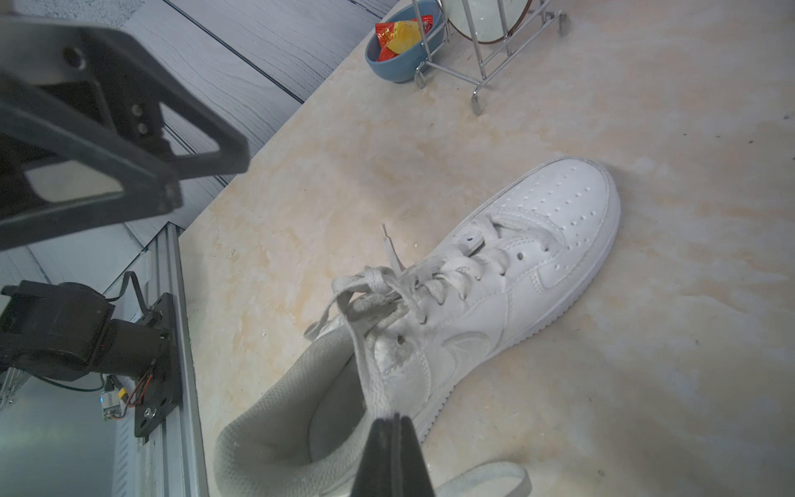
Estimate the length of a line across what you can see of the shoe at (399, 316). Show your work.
True size ≈ 8.0 cm
Endpoints: (360, 273), (458, 381)
Size in pixels = √((458 - 360)² + (381 - 273)²) = 146 px
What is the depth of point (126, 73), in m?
0.123
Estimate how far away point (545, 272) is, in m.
0.153
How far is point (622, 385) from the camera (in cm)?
16.3
